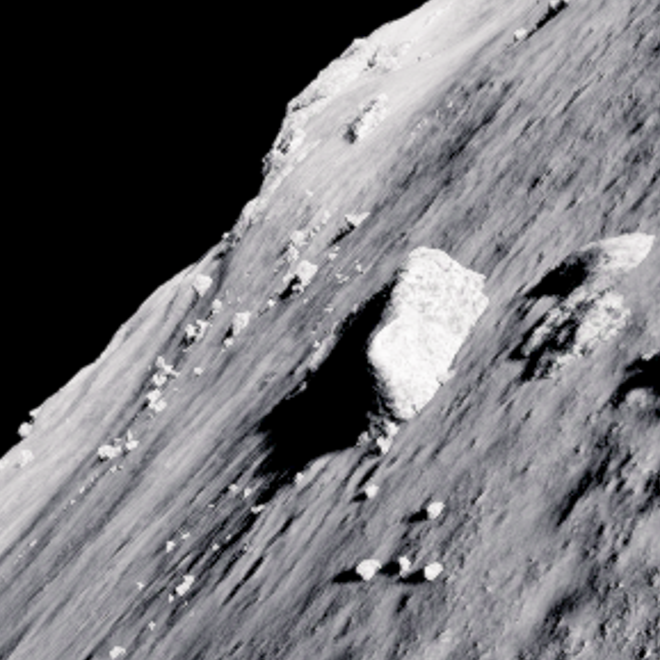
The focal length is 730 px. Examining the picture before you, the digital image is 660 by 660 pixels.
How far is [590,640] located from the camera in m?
7.84

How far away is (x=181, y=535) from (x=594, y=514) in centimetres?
1639

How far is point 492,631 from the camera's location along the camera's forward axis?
29.3 feet

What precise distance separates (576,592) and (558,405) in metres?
4.10

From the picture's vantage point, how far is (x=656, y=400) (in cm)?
1043

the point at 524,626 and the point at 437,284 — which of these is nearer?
the point at 524,626

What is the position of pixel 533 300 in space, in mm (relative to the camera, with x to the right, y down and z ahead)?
(4169, -631, 17015)

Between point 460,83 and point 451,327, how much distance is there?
211ft

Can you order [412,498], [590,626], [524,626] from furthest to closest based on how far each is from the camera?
[412,498] > [524,626] > [590,626]

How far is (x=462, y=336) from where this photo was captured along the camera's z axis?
18.4 m

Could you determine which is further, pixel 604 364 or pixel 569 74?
pixel 569 74

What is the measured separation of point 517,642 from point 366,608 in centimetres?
326

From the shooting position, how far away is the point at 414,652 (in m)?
9.61

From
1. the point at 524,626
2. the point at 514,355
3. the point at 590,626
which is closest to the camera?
the point at 590,626

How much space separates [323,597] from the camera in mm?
12625

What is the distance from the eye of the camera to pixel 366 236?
162 feet

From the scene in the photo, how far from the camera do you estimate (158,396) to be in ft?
248

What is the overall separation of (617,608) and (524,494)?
2.90m

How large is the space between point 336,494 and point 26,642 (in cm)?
1989

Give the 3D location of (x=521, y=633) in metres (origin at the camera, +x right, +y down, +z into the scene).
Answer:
(1.98, 3.32, 8.57)

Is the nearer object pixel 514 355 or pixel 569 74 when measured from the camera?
pixel 514 355

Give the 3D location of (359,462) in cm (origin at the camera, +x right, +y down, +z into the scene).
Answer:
(51, 296, 1671)

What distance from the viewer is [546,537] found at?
966cm
